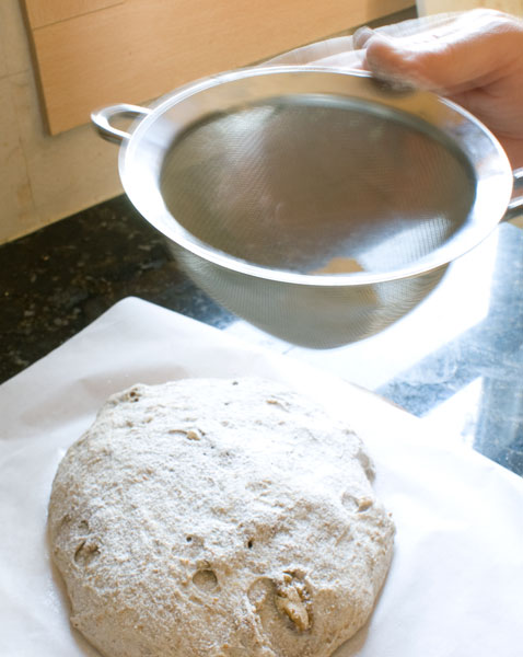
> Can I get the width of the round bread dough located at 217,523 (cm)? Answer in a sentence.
In reality, the round bread dough located at 217,523 is 18.8 centimeters wide.
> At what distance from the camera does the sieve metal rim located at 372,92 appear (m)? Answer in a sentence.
The camera sees the sieve metal rim located at 372,92 at a depth of 0.687 meters.
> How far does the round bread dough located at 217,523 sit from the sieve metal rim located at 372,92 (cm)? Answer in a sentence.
The distance from the sieve metal rim located at 372,92 to the round bread dough located at 217,523 is 25.8 centimeters.
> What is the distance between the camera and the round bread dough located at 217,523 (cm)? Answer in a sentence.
The round bread dough located at 217,523 is at a depth of 65.1 centimeters.
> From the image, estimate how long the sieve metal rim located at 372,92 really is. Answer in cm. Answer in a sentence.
The estimate for the length of the sieve metal rim located at 372,92 is 20.7 centimeters.
